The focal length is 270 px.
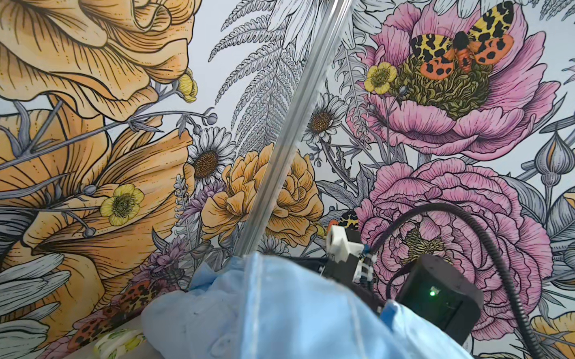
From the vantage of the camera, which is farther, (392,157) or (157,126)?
(392,157)

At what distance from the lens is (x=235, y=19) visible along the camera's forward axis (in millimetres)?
400

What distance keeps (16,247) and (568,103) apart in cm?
76.1

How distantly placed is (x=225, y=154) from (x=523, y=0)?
1.800ft

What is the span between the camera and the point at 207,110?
44.2 centimetres

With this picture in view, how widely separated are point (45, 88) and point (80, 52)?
47 millimetres

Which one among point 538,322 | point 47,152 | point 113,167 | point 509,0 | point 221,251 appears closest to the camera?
point 47,152

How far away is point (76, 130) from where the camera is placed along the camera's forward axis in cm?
31.3

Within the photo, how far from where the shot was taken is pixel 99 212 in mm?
382

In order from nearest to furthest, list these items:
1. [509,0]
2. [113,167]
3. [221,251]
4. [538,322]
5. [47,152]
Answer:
[47,152], [113,167], [509,0], [538,322], [221,251]

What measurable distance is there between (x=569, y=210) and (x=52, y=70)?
0.70 meters

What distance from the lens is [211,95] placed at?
0.44m

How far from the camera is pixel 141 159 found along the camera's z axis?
394 millimetres

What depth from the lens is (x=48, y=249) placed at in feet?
1.16

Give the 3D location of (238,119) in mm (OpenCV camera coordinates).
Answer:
(-91, -104, 508)

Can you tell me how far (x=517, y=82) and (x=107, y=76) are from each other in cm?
58.7

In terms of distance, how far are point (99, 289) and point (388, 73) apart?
2.025ft

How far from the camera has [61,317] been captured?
0.42 meters

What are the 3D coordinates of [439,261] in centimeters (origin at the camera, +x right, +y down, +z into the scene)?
(16.8, 8.5, 29.5)

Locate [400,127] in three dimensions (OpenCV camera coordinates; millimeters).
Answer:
(222, -97, 528)

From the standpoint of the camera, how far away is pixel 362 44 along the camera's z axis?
548 millimetres

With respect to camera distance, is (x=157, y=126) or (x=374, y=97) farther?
(x=374, y=97)
